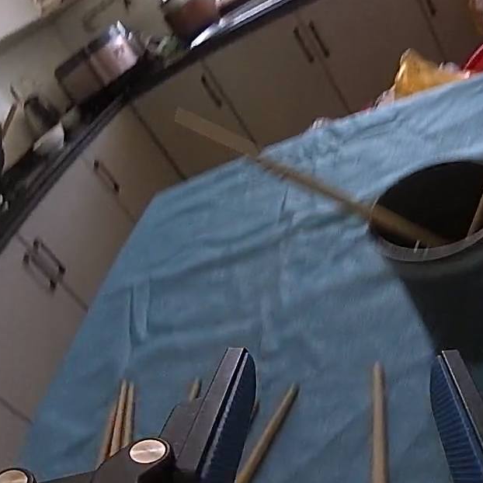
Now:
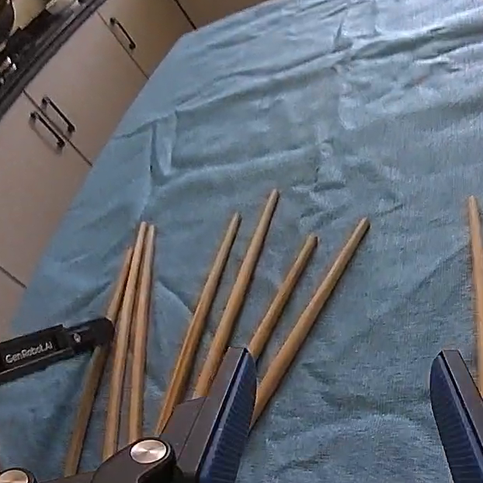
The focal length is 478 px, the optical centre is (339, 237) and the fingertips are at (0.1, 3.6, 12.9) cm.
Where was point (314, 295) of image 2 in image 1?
[255, 447]
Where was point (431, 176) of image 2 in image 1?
[348, 345]
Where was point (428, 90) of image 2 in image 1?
[350, 263]
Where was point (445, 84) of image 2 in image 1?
[364, 256]
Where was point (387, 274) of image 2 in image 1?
[310, 430]
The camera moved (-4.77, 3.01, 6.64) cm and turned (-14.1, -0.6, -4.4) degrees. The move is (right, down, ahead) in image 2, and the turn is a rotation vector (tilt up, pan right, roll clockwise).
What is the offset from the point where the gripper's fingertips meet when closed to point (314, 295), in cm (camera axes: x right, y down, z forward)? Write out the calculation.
Same point in image 1: (255, 447)
Lens distortion: too large to triangulate
Estimated depth ≈ 25.3 cm
Right of the camera = (x − centre x) × depth / focal length = (314 − 339) × 25.3 / 478 = -1.3 cm
Down from the camera = (y − centre y) × depth / focal length = (295 − 237) × 25.3 / 478 = 3.1 cm
From the fingertips = (right, down, depth) − fingertips = (-1.3, 3.1, 25.3) − (0.1, 3.6, 12.9) = (-1.4, -0.5, 12.4) cm
Would closing now pinch that exact spot? no
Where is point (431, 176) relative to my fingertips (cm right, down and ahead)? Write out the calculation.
Same point in image 1: (348, 345)
Lens distortion: small
Without the rotation = (348, 345) rotated by (14.1, 0.6, 4.4) degrees = (349, 226)
Parallax in x = 349 − 431 = -82 px
Pixels from centre = 349 − 339 = 10 px
Depth = (focal length × move right − pixels from centre × move ahead) / parallax = (478 × (-4.77) − 10 × 6.64) / (-82) = (-2280.06 − 66.4) / (-82) = -2346.46 / (-82) = 28.6 cm
Right of the camera = (x − centre x) × depth / focal length = (431 − 339) × 28.6 / 478 = 5.5 cm
Down from the camera = (y − centre y) × depth / focal length = (176 − 237) × 28.6 / 478 = -3.6 cm
From the fingertips = (right, down, depth) − fingertips = (5.5, -3.6, 28.6) − (0.1, 3.6, 12.9) = (5.4, -7.2, 15.7) cm
Would closing now pinch that exact spot? no
